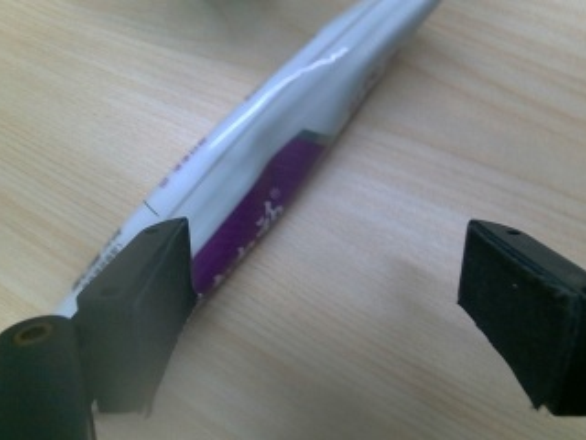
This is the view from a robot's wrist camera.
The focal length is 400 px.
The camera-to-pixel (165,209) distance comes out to 12 cm.
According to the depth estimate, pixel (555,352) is 7 cm from the camera.
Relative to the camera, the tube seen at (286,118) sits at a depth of 12 cm.
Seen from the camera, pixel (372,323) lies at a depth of 14 cm.
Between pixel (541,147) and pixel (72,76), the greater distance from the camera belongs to pixel (72,76).
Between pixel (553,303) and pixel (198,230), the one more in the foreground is pixel (553,303).
